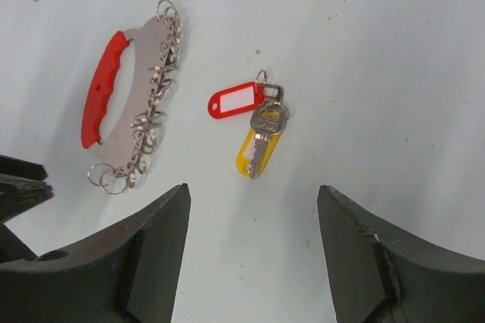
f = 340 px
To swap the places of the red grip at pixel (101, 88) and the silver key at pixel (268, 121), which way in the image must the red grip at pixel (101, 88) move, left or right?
right
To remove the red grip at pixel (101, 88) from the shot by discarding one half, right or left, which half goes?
left
